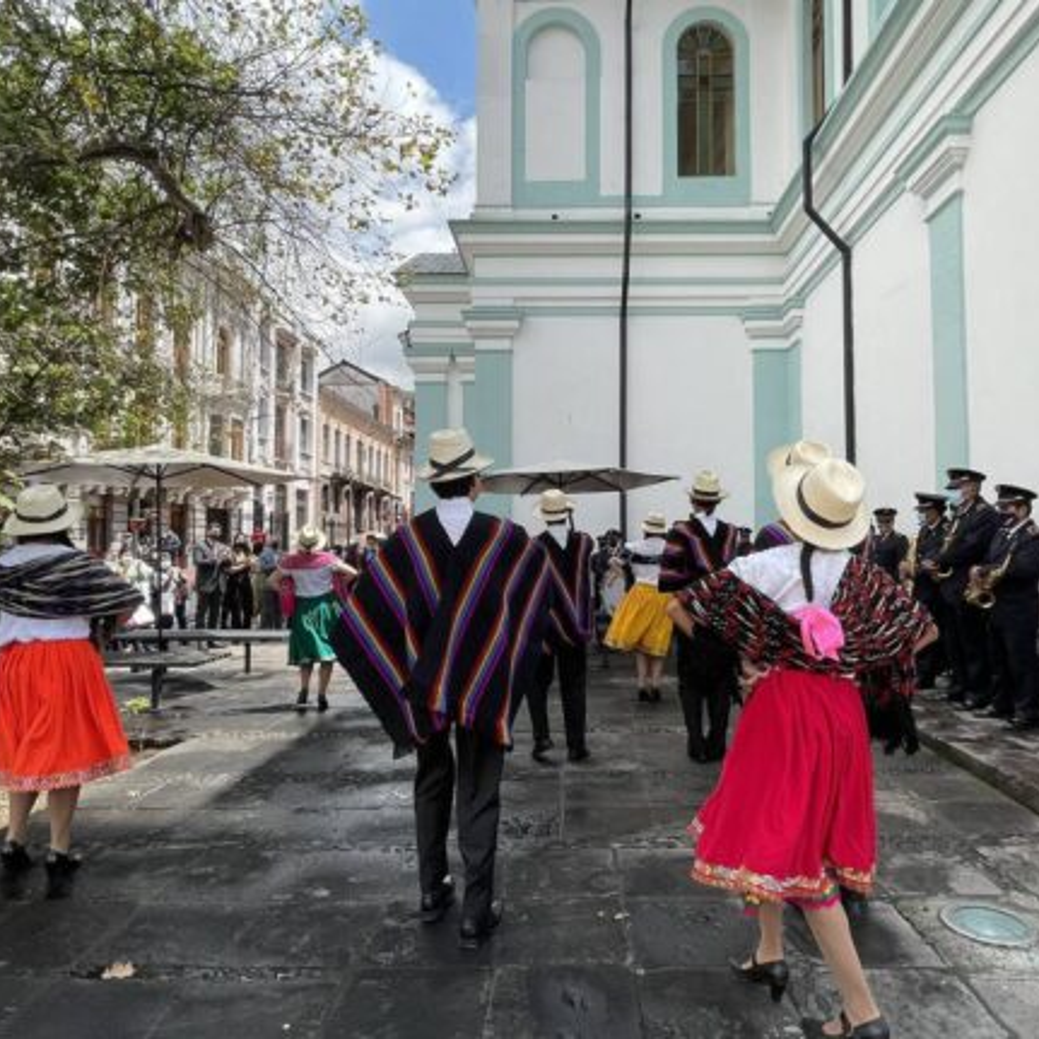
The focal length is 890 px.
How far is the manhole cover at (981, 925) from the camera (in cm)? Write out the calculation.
Opposite edges: (939, 915), (1035, 934)
Physical span ≈ 38.3 cm
Apparent span = √((1035 − 939)² + (934 − 915)²) = 98 px
Depth = focal length × physical span / apparent span = 890 × 38.3 / 98 = 347.8 cm
